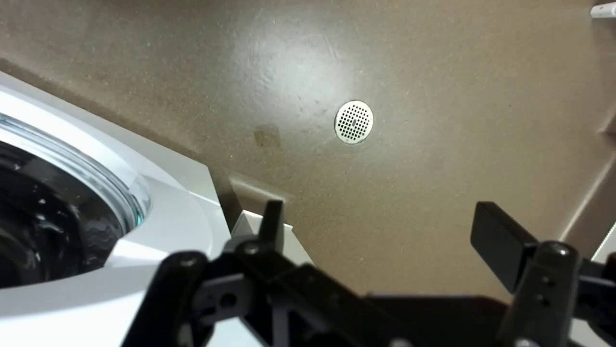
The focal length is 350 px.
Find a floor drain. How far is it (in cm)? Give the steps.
Pixel: (353, 122)
Edge pixels: (344, 141), (363, 102)
Apparent size = sqrt((363 - 344)**2 + (141 - 102)**2) = 43 px
Physical size ~ 13.7 cm
Distance = focal length * physical size / apparent size = 350 * 13.7 / 43 = 111.5 cm
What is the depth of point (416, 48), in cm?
110.7
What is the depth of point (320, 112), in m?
1.056
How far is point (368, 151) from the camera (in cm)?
115.7
